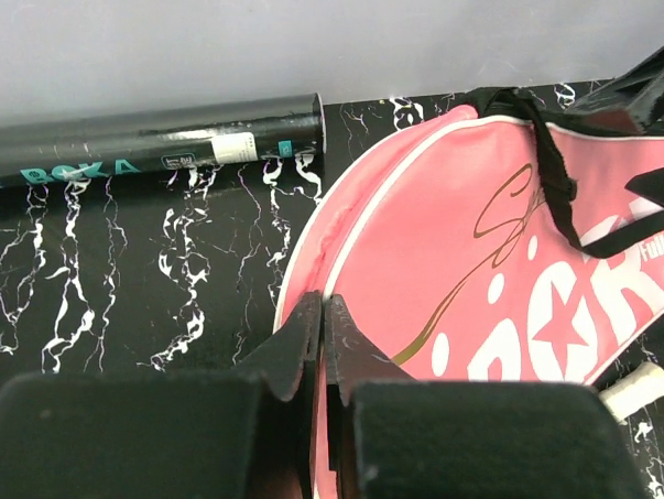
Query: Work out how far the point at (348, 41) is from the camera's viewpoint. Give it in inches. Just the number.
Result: 17.9
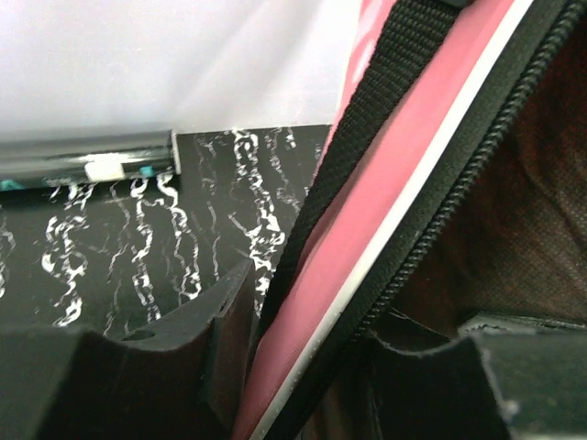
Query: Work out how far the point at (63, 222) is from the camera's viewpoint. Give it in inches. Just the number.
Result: 19.4
